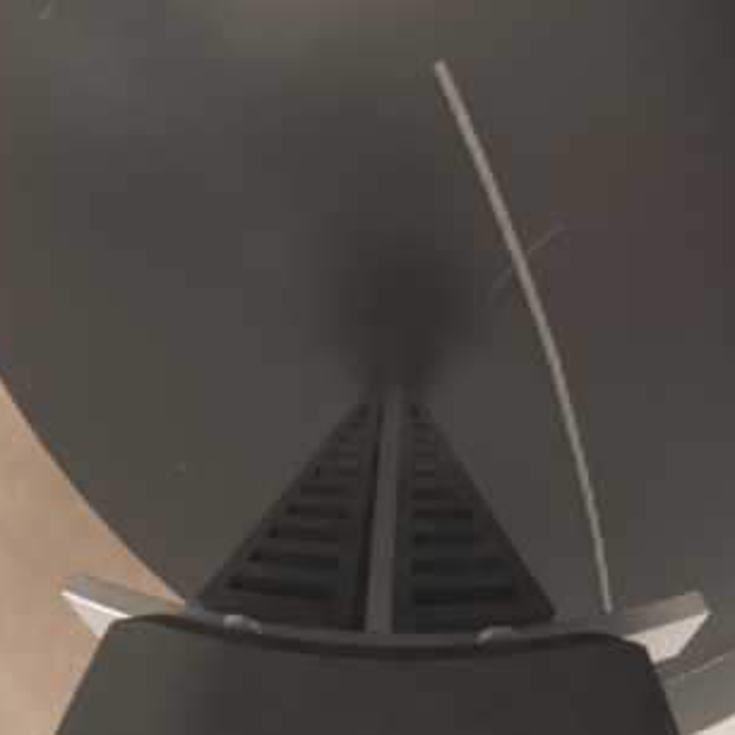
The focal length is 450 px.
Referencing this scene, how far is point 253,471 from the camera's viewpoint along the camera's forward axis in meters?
0.16

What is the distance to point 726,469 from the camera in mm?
140

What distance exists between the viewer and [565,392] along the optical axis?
12.6 cm

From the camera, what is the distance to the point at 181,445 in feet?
0.51

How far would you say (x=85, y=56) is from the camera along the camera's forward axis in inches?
3.86

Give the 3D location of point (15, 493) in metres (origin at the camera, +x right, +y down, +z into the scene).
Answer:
(-0.338, 0.142, 0.340)

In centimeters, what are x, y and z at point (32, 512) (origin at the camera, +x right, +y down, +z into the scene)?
(-32.6, 16.1, 35.0)

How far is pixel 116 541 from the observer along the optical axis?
0.43m

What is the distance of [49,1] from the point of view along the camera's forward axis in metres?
0.09

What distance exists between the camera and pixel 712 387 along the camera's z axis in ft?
0.41

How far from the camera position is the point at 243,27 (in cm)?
9.2

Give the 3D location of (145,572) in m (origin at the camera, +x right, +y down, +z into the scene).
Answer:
(-0.253, 0.245, 0.446)

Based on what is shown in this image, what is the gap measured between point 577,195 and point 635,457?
0.312ft

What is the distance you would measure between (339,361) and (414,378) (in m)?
0.02
